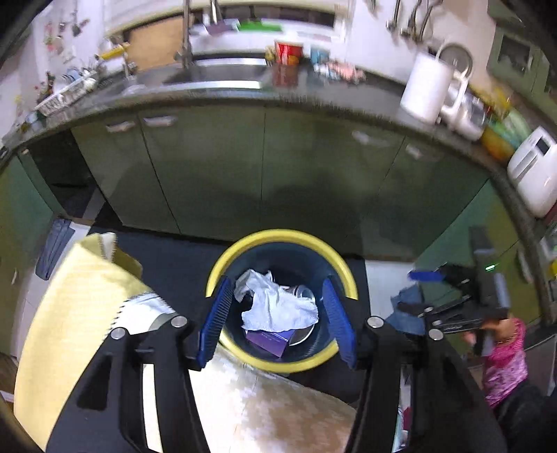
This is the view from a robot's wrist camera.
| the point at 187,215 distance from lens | 89.9 cm |
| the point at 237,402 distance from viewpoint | 17.8 cm |
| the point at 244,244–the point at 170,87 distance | 54.7 cm |
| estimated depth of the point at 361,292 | 101.5 cm |
